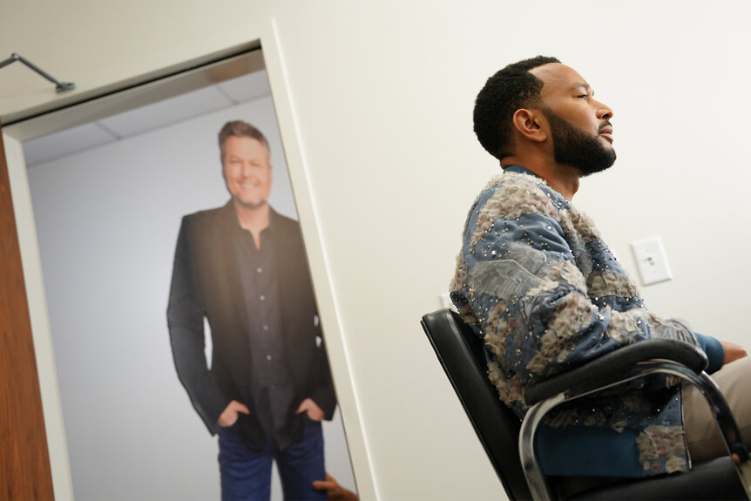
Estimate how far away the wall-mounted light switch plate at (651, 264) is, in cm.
202.9
